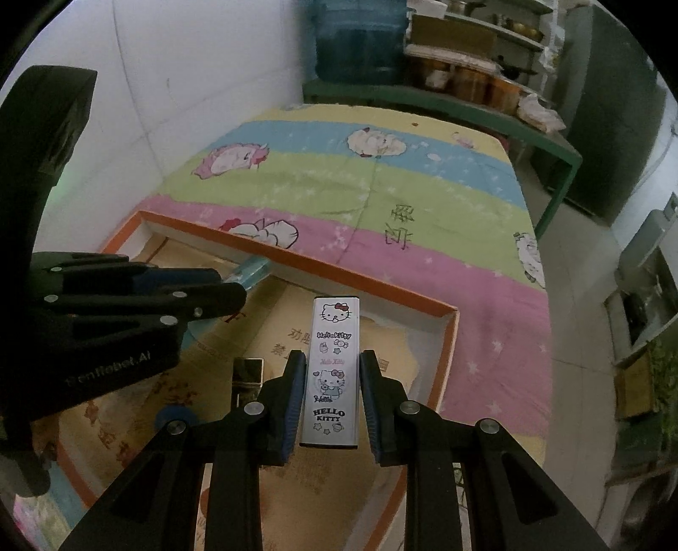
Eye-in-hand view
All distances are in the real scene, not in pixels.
**How far off is point <509, 324> from point <488, 171>?**
about 0.242 m

**Give me the range from the camera to point <488, 171>.**
about 0.291 m

**Please tell me the depth of point <509, 324> as seen from the camera.**
about 0.165 m

**Under 0.5 m from the camera, point <226, 152>? (Y/N)**
Y

**Say the depth of point <426, 435>.**
about 0.065 m

**the depth at point <530, 133>?**
about 0.435 m

**What distance separates point <295, 299> from the camera?**
about 0.179 m

**Quick check: how far is point <426, 435> from point <226, 152>?**
about 0.414 m

